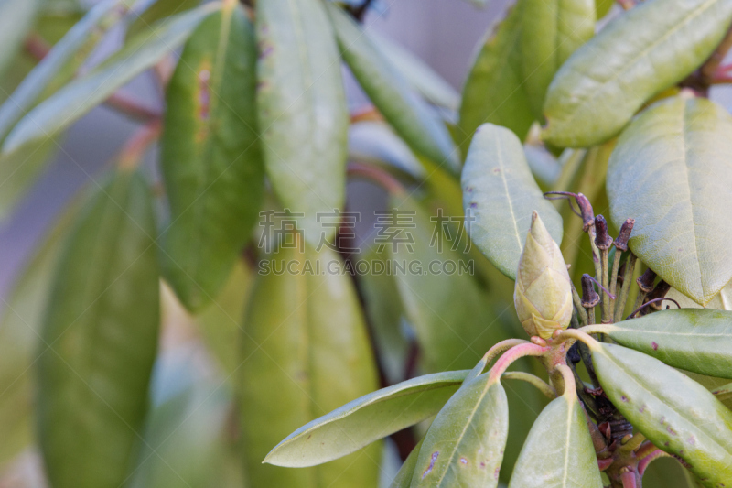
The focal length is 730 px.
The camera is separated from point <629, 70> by 0.238 m.
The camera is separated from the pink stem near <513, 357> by 0.170 m.
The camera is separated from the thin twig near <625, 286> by 0.195 m.
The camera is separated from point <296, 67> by 0.279 m.
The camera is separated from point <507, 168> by 0.210 m.
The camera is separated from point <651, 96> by 0.244 m.
